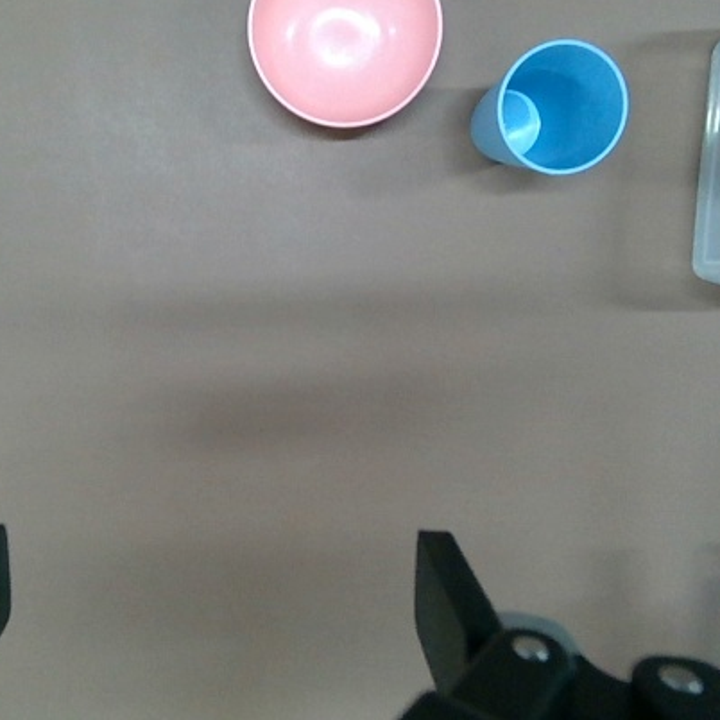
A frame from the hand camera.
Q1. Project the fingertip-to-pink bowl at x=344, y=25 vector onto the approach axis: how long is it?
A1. 38.1 cm ahead.

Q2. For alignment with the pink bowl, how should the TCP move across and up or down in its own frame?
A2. About 7.5 cm to the right and 21.7 cm up.

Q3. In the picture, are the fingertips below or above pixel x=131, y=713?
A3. In the picture, the fingertips are above pixel x=131, y=713.

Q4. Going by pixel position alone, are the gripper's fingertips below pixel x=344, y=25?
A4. Yes.

